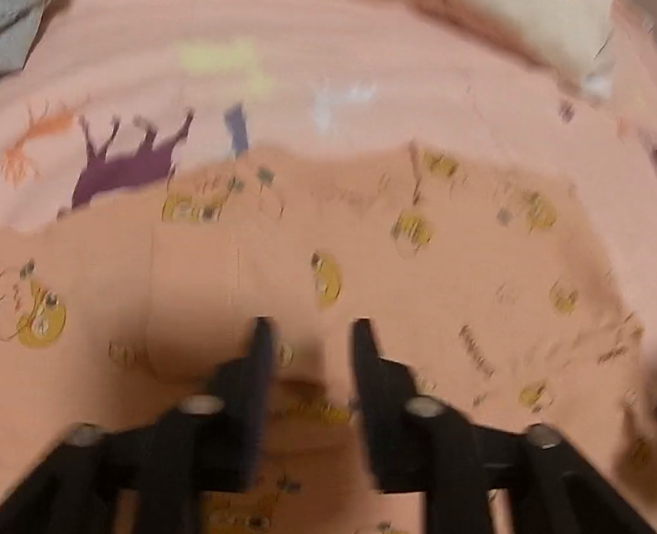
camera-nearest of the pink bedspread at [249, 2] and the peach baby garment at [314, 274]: peach baby garment
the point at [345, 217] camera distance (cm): 22.9
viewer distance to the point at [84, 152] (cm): 21.0
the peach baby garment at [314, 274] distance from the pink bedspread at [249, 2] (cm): 28.9
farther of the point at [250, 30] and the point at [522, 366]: point at [250, 30]
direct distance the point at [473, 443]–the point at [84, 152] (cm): 25.4
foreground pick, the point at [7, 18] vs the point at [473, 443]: point at [473, 443]
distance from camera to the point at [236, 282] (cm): 19.7
